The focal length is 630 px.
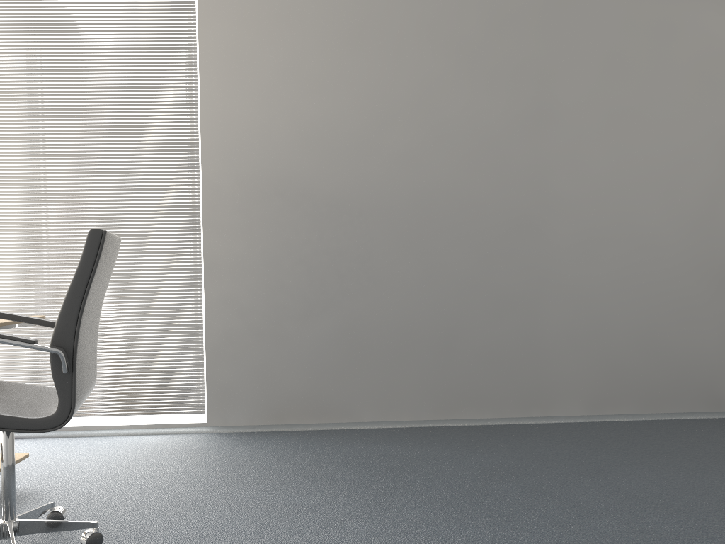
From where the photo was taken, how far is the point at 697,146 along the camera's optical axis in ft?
11.9

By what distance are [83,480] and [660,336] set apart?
312cm

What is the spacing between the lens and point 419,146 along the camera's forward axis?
3.57 m

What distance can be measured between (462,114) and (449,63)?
0.30m

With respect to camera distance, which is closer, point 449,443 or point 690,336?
point 449,443

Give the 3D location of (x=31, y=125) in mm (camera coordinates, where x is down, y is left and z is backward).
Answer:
(-830, 1870, -3546)

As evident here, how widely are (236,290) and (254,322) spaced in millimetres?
205

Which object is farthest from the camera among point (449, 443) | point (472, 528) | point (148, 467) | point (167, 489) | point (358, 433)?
point (358, 433)

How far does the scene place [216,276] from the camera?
3.53 m

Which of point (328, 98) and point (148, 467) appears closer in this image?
point (148, 467)

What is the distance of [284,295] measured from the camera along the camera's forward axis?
11.6 feet

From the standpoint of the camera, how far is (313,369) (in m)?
3.55

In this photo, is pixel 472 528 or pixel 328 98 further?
pixel 328 98

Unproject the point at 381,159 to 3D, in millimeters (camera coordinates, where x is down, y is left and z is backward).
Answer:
(-636, -106, -3557)

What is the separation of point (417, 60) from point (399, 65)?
0.10 meters

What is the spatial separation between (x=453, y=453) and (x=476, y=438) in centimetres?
29

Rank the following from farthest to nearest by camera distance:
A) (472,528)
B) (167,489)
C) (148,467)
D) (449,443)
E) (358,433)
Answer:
1. (358,433)
2. (449,443)
3. (148,467)
4. (167,489)
5. (472,528)

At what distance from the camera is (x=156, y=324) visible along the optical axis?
3.59m

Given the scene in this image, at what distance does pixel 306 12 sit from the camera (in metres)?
3.53

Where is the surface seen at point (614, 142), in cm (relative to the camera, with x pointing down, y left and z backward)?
(-74, -145, -361)

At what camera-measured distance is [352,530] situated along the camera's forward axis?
218cm

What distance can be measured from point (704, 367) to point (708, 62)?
176 centimetres

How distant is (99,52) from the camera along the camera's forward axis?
3559mm
